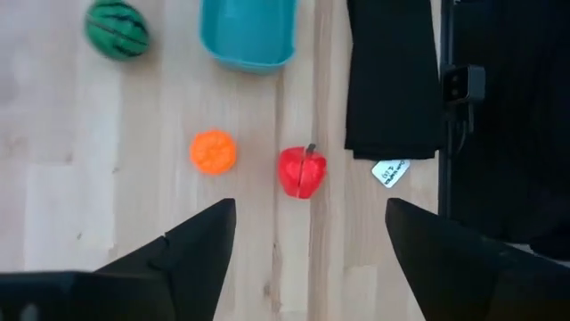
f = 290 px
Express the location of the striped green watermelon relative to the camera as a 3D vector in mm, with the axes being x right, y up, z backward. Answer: (-170, 139, -284)
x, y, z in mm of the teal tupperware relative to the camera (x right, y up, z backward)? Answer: (-50, 172, -362)
